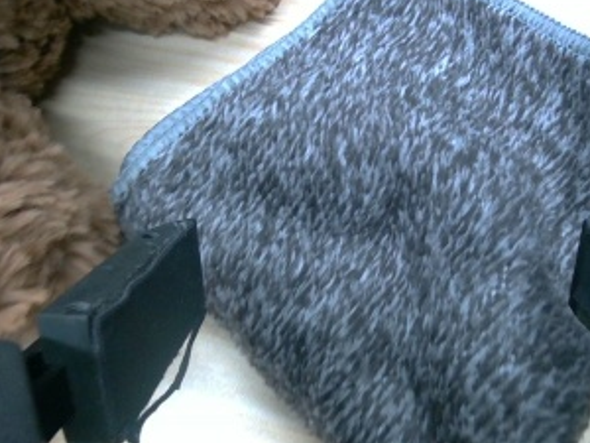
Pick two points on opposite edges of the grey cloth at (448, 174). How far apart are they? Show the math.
Actual size ≈ 13.9 cm
Edges: (281, 390), (562, 28)
Size in the image = √((562 - 281)² + (390 - 28)²) = 458 px
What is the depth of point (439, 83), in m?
0.14
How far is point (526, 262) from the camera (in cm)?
11.3
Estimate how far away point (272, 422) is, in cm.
11.8
